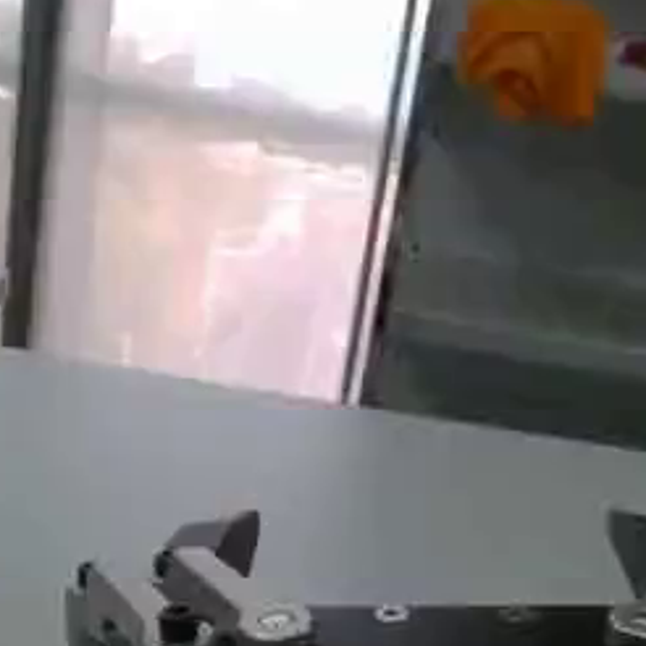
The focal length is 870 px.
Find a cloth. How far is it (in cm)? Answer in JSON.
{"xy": [531, 40], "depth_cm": 107.6}
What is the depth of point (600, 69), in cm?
109.3
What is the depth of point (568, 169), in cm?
150.0
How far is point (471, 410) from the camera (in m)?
1.57
